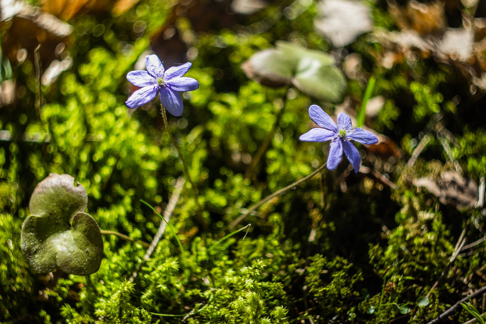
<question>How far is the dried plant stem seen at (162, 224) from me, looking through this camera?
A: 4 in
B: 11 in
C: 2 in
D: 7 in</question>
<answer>D</answer>
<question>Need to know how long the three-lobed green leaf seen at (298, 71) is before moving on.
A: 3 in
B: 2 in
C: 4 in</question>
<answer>B</answer>
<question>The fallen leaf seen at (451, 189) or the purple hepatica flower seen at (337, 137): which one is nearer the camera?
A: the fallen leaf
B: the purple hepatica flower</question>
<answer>B</answer>
